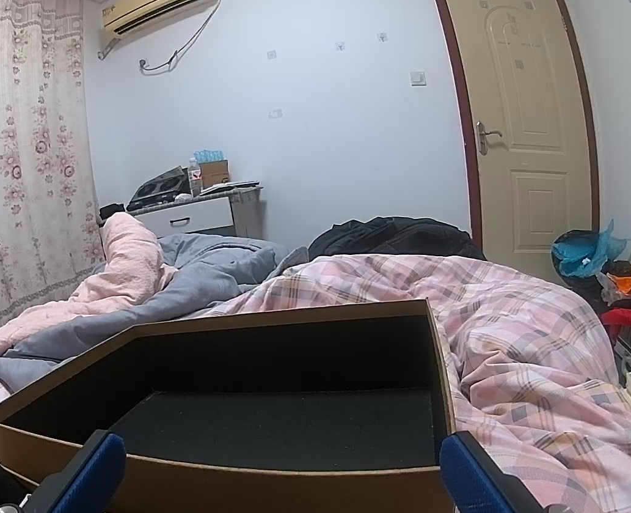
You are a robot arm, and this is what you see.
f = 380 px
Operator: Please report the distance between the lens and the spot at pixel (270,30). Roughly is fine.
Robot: The photo places the spot at pixel (270,30) at a depth of 6 feet.
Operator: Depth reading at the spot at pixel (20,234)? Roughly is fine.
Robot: From the lens, the spot at pixel (20,234) is about 4 feet away.
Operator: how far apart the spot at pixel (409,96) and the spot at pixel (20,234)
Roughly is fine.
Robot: From the spot at pixel (409,96) to the spot at pixel (20,234) it is 6 feet.
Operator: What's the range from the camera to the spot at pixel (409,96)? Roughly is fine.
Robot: From the look of it, the spot at pixel (409,96) is 6 feet from the camera.
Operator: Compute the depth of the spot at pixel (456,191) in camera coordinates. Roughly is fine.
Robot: The spot at pixel (456,191) lies at roughly 6 feet from the camera.
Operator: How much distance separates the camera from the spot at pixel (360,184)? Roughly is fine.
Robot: In camera coordinates, the spot at pixel (360,184) has a depth of 6 feet.
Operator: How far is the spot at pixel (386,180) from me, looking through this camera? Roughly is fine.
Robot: The scene depth at the spot at pixel (386,180) is 6 feet.
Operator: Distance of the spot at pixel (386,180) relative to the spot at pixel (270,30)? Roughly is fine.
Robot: The spot at pixel (270,30) and the spot at pixel (386,180) are 3 feet apart.
